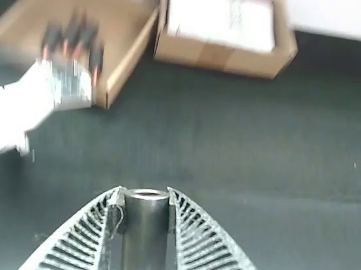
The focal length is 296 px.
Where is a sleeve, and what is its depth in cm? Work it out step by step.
Pixel: (146, 241)
Edge pixels: (122, 236), (167, 238)
Apparent span = √((167 − 122)² + (238 − 236)²) = 45 px
Real span ≈ 1.9 cm
Distance = focal length × real span / apparent span = 296 × 1.9 / 45 = 12.5 cm
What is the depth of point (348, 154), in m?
0.418
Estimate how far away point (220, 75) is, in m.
0.447
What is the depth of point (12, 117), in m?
0.254
